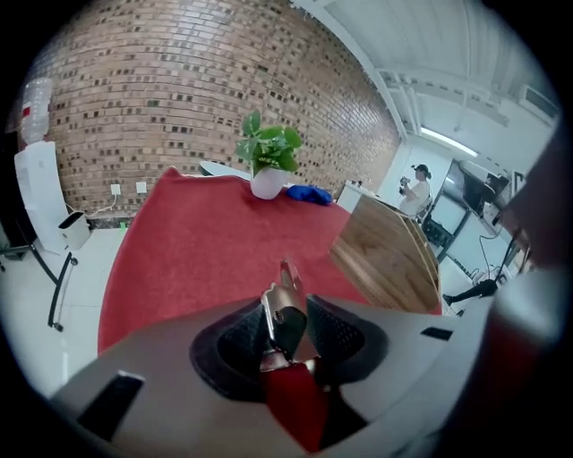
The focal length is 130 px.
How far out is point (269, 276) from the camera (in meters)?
0.197

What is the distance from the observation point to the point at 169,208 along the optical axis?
23.5 centimetres

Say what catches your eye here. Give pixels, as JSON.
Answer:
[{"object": "clip", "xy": [283, 308]}]

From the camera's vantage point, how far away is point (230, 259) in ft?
0.650

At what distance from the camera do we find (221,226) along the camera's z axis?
0.831 feet

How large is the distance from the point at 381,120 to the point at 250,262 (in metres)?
4.099

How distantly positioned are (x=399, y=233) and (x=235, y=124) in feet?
5.580

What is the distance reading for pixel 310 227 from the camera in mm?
372

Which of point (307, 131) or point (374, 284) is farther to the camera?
point (307, 131)

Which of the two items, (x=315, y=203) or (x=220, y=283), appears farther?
(x=315, y=203)

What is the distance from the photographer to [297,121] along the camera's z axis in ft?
5.041

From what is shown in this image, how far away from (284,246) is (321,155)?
2306mm

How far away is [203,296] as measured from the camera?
0.137 m

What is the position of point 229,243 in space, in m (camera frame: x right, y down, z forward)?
(-0.101, 0.028, 0.225)

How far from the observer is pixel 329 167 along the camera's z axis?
239.3 centimetres

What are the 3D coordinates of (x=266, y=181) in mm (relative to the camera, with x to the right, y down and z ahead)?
(-64, -141, 396)

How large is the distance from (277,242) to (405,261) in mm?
223

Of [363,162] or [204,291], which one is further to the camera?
[363,162]
